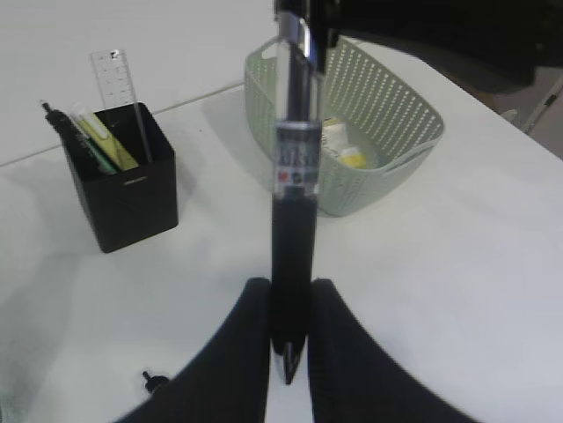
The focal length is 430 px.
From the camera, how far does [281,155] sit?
0.096 metres

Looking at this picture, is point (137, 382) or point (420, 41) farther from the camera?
point (137, 382)

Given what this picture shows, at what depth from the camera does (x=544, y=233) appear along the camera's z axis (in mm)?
498

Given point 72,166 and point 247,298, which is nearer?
point 247,298

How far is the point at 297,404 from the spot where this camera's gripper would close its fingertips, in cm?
26.0

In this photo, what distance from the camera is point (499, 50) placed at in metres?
0.092

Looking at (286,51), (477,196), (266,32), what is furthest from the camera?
(266,32)

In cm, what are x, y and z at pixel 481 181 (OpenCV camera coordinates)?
(24.7, -1.9, 53.8)

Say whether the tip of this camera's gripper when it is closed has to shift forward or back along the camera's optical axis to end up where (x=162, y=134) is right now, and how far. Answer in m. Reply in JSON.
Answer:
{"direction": "forward", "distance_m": 0.254}

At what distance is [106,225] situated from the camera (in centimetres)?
37.5

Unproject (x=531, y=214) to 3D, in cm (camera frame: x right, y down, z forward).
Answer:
(29.4, 2.0, 51.4)

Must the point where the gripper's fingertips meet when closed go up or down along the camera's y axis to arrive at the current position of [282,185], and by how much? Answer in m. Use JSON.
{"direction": "up", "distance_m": 0.034}

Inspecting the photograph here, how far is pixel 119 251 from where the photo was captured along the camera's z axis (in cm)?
40.7

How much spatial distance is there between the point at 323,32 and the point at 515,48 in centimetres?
4.2

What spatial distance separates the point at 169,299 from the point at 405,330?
216 mm

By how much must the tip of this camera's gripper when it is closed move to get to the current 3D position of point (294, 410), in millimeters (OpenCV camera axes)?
(8, 134, 220)

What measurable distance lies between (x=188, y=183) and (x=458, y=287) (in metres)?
0.300

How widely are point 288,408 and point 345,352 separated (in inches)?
11.55

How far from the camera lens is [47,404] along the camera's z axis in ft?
1.052

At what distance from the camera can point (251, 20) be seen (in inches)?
27.48

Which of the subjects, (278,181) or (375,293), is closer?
(278,181)

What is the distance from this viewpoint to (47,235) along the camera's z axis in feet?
1.337

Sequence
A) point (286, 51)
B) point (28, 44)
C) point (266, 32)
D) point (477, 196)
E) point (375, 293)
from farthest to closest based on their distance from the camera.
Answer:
1. point (266, 32)
2. point (28, 44)
3. point (477, 196)
4. point (375, 293)
5. point (286, 51)

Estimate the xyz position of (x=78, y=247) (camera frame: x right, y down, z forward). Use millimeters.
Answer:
(-188, 46, 405)

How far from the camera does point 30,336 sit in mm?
349

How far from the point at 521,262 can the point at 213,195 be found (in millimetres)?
338

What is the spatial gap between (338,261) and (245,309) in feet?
1.128
